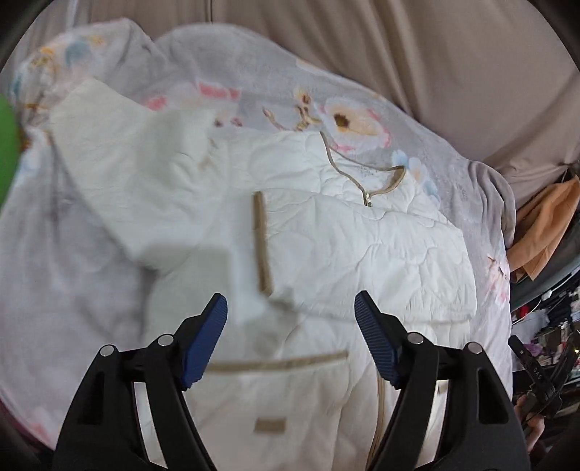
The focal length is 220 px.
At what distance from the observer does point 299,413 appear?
7.40 inches

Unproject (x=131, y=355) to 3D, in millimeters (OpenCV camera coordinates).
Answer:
(-62, 47, 62)

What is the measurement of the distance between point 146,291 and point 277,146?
256mm

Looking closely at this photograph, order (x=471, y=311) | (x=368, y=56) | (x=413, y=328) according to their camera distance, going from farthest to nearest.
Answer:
1. (x=368, y=56)
2. (x=471, y=311)
3. (x=413, y=328)

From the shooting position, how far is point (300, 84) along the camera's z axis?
1.322ft

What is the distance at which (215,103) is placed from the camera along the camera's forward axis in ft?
1.060

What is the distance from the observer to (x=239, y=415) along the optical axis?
170 mm

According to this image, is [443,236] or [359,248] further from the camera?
[443,236]

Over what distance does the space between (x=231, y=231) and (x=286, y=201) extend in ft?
0.242

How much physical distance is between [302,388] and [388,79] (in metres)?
0.642

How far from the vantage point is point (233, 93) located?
34.1cm

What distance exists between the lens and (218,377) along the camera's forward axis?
0.601 ft

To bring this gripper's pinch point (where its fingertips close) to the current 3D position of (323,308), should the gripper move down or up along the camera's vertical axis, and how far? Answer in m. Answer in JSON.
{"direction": "down", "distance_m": 0.043}

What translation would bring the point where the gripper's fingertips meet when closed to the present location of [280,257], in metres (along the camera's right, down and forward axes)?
(-0.009, -0.013, 0.102)

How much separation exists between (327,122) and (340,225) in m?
0.230

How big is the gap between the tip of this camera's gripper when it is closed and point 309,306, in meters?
0.105

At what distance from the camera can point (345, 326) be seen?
0.240 meters

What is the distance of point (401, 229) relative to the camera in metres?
0.324

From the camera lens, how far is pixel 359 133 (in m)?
0.395

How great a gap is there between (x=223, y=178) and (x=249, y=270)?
117 mm

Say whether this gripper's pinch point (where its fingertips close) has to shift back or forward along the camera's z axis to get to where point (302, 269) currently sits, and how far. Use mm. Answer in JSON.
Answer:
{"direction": "forward", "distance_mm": 105}

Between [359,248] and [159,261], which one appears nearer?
[159,261]

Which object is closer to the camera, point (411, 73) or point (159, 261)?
point (159, 261)

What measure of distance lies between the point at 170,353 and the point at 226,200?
0.209 metres

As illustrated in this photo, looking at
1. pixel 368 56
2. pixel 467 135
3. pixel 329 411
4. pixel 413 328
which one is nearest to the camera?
pixel 329 411

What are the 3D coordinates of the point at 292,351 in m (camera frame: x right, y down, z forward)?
(0.003, 0.124, 0.219)

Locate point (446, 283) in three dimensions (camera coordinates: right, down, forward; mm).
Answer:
(270, 80, 309)
